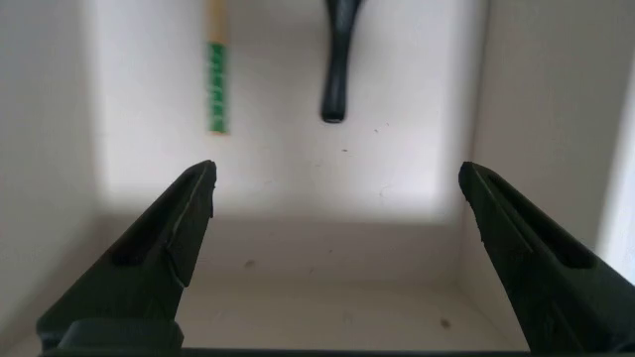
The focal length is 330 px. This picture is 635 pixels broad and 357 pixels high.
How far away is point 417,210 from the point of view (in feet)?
0.988

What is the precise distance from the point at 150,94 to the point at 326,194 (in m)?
0.178

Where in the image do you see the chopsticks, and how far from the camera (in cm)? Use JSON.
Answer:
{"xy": [215, 84], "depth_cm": 27.8}

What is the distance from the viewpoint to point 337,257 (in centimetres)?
30.5

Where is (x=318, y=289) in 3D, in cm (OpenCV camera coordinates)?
(0.3, 10.1, 29.4)

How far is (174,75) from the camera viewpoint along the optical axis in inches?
10.87

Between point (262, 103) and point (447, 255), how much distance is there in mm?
224

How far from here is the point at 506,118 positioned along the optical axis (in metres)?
0.227

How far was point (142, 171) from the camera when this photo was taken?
0.952ft

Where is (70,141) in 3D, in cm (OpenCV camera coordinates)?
(-19.4, -2.9, 25.4)

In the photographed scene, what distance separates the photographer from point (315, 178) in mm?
294

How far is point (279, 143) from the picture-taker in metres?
0.289

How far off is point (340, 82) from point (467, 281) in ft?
0.677

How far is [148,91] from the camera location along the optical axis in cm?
27.7

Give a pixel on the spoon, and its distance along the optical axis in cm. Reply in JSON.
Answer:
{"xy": [337, 64], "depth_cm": 26.6}

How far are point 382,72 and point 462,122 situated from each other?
0.083 m
